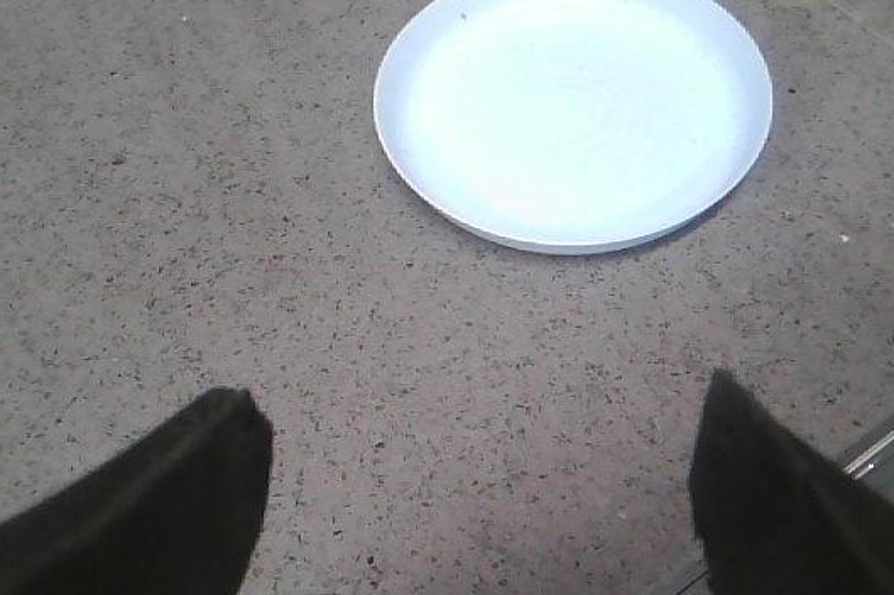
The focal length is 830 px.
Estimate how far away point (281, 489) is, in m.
0.31
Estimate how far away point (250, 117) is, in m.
0.41
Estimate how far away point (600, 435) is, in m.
0.31
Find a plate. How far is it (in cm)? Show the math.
Pixel: (572, 107)
Edges: (374, 109), (773, 109)
Size in the image = 773 − 374 = 399 px
True size ≈ 18.2 cm
Depth = focal length × true size / size in the image = 830 × 18.2 / 399 = 37.9 cm
